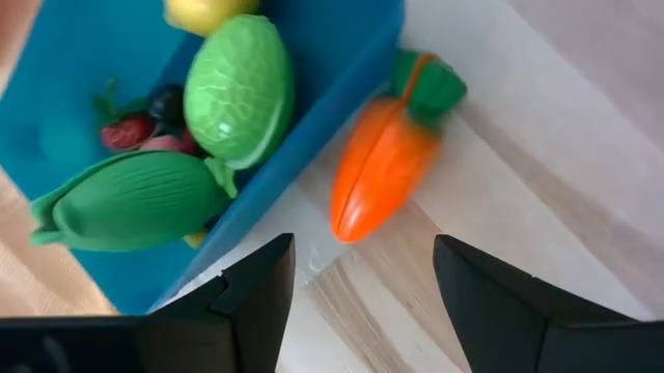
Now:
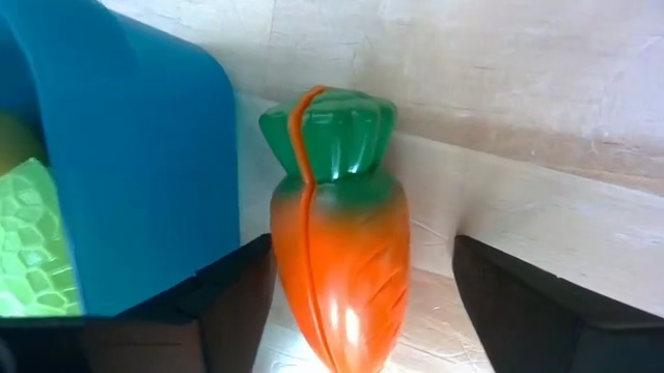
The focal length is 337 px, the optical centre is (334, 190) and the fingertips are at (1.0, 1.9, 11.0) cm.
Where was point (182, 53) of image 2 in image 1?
out of view
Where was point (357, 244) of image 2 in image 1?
[402, 143]
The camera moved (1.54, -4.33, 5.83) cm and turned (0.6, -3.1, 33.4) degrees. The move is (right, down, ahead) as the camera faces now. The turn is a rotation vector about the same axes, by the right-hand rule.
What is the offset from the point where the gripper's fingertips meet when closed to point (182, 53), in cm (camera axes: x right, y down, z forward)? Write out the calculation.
Same point in image 1: out of view, so can't triangulate
Depth by eye: about 9.9 cm
Right of the camera = (x - centre x) * depth / focal length = (182 - 334) * 9.9 / 337 = -4.5 cm
Down from the camera = (y - centre y) * depth / focal length = (53 - 190) * 9.9 / 337 = -4.0 cm
From the fingertips = (right, down, depth) - fingertips = (-4.5, -4.0, 9.9) - (1.0, 1.9, 11.0) = (-5.5, -5.9, -1.1) cm
Between the fingers? no
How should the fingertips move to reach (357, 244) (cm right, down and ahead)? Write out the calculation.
Same point in image 1: (402, 143)
Lens distortion: small
Without the rotation = (402, 143) rotated by (-0.6, 3.1, -33.4) degrees = (383, 111)
Parallax in y = 111 - 244 = -133 px
Pixels from centre = 111 - 190 = -79 px
Depth = (focal length * move down - pixels from centre * move ahead) / parallax = (337 * (-4.33) - (-79) * 5.83) / (-133) = (-1459.21 - (-460.57)) / (-133) = -998.64 / (-133) = 7.5 cm
Right of the camera = (x - centre x) * depth / focal length = (357 - 334) * 7.5 / 337 = 0.5 cm
Down from the camera = (y - centre y) * depth / focal length = (244 - 190) * 7.5 / 337 = 1.2 cm
From the fingertips = (right, down, depth) - fingertips = (0.5, 1.2, 7.5) - (1.0, 1.9, 11.0) = (-0.5, -0.7, -3.5) cm
Between the fingers? no
